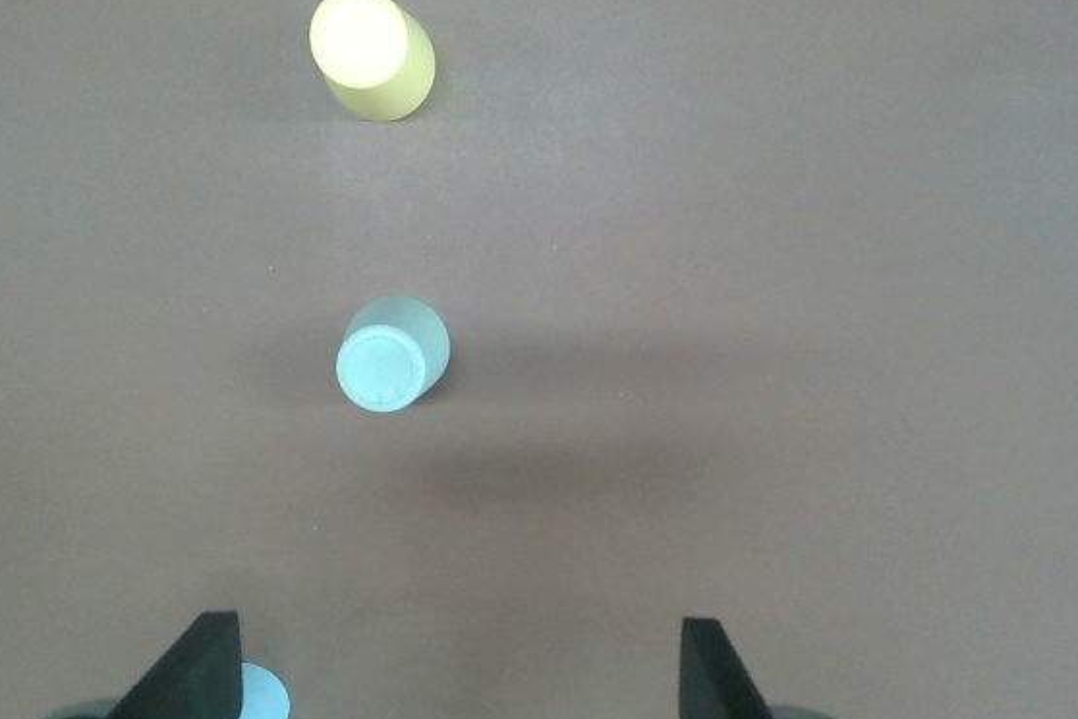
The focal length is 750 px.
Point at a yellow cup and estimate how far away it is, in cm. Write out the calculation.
Position in the image: (371, 51)
Opposite edges: (333, 90), (407, 16)
Size in the image = sqrt((407 - 333)**2 + (90 - 16)**2) = 105 px
Real size ~ 6.1 cm
Depth = focal length * real size / size in the image = 750 * 6.1 / 105 = 43.6 cm
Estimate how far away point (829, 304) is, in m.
0.549
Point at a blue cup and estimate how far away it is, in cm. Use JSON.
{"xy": [398, 348], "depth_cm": 46.6}
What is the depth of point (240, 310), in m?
0.545
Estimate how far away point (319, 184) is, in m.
0.528
